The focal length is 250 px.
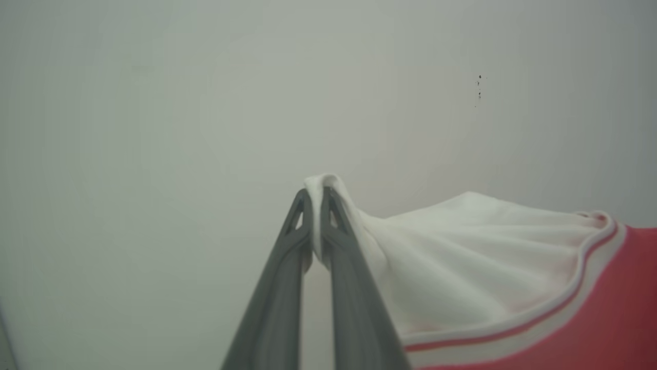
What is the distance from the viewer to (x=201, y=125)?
365 mm

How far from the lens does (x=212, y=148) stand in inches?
14.60

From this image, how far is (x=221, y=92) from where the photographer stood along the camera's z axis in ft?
1.215

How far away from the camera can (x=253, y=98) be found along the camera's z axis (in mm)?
375

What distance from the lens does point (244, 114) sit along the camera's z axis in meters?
0.374

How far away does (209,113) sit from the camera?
0.367 meters

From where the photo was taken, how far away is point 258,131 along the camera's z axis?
38.1 centimetres
